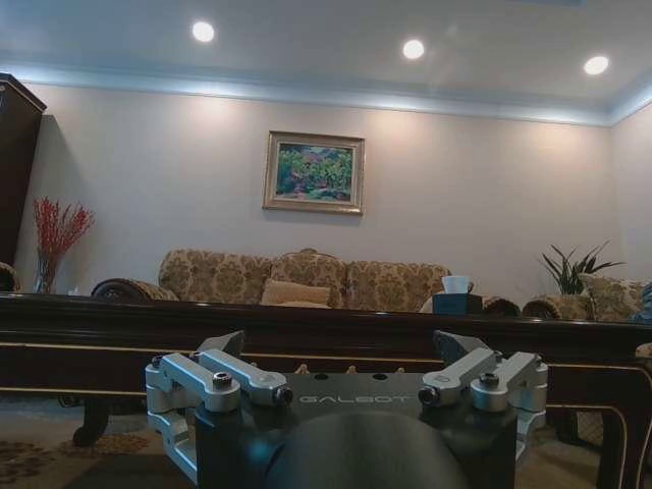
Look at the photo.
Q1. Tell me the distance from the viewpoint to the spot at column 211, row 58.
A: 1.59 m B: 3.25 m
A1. B

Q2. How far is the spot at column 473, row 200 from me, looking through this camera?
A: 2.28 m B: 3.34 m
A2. B

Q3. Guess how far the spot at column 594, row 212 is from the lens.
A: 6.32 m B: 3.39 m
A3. B

